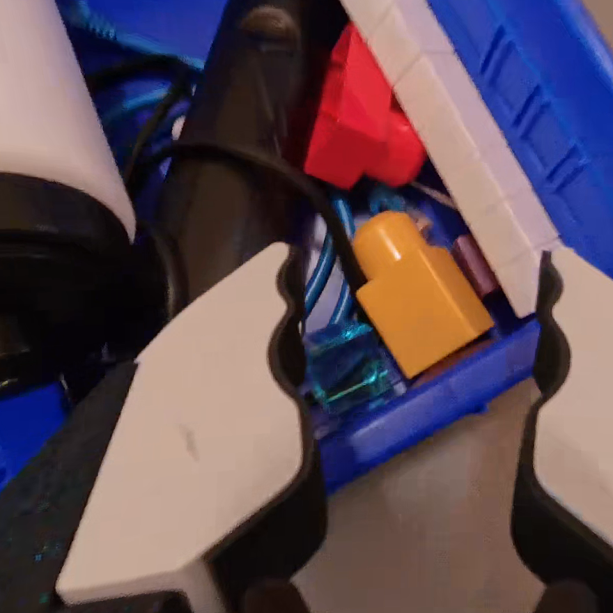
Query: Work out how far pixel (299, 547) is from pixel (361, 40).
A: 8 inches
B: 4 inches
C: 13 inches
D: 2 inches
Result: A
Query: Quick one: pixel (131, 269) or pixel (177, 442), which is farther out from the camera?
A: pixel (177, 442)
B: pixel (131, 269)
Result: B
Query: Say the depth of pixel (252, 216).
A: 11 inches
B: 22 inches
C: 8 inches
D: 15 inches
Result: C
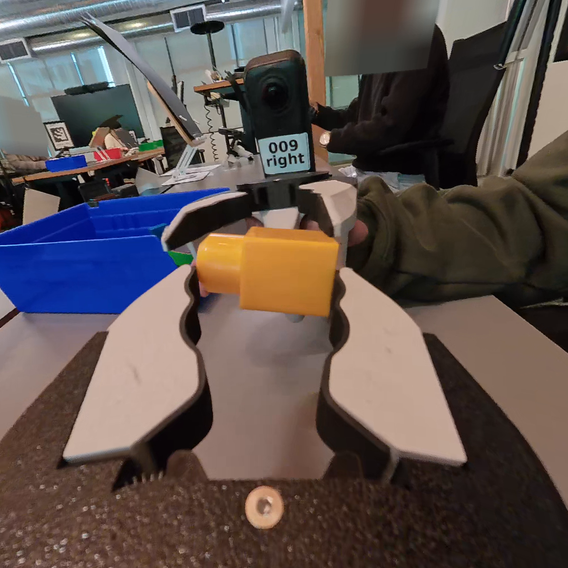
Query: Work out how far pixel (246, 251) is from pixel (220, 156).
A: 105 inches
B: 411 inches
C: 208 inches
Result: C
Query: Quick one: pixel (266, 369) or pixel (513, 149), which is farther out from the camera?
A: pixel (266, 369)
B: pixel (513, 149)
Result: B
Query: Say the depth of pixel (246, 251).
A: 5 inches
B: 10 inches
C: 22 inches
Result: A
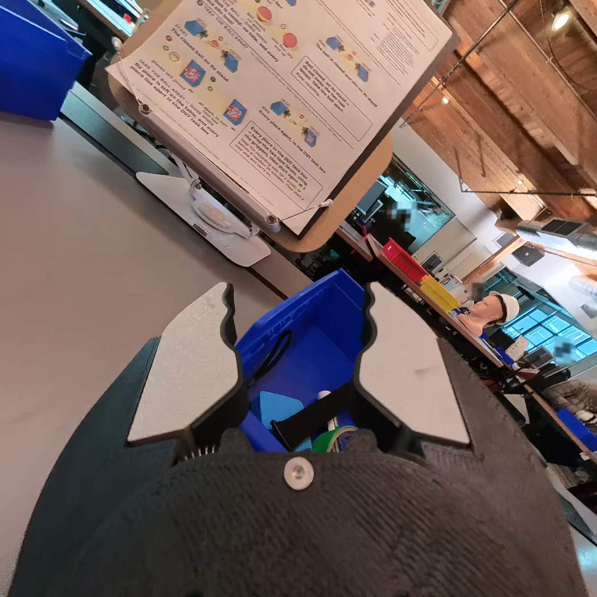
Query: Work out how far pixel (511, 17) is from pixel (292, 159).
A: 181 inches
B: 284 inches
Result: A
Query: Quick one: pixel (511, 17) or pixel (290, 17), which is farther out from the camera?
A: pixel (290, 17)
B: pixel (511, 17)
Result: B
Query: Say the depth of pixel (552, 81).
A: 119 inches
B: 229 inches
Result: A
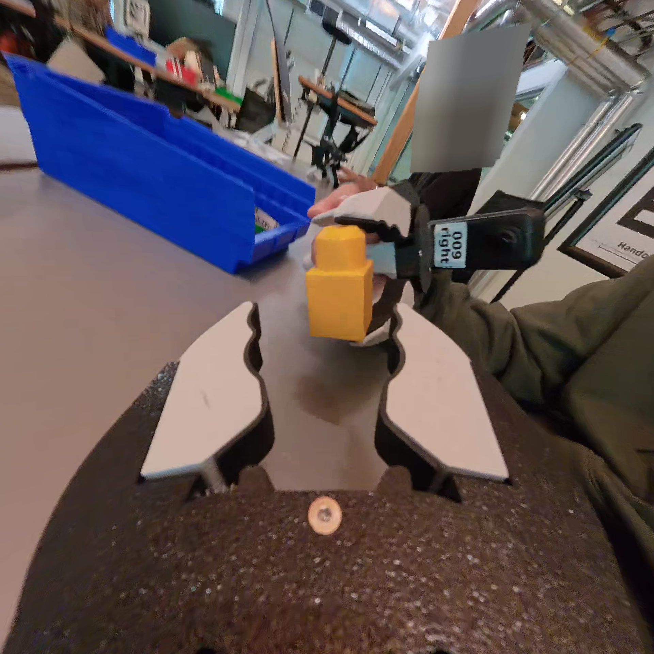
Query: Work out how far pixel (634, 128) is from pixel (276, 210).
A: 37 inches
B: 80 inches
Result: A
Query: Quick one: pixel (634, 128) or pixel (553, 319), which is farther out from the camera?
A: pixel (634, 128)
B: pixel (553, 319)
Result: A
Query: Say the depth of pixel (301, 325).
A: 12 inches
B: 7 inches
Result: A
